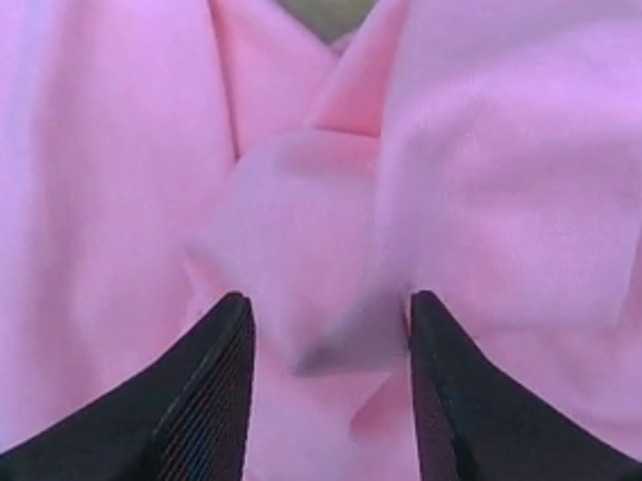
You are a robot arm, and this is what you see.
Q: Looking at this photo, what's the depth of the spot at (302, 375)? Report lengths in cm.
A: Approximately 21.0 cm.
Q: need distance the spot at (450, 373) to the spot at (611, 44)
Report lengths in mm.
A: 111 mm or so.
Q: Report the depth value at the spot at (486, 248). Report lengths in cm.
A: That's 19.9 cm.
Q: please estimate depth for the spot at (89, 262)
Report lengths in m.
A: Maybe 0.240 m.
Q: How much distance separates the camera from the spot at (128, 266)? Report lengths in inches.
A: Maybe 9.6 in.
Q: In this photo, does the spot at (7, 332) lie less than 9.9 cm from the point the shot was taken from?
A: no
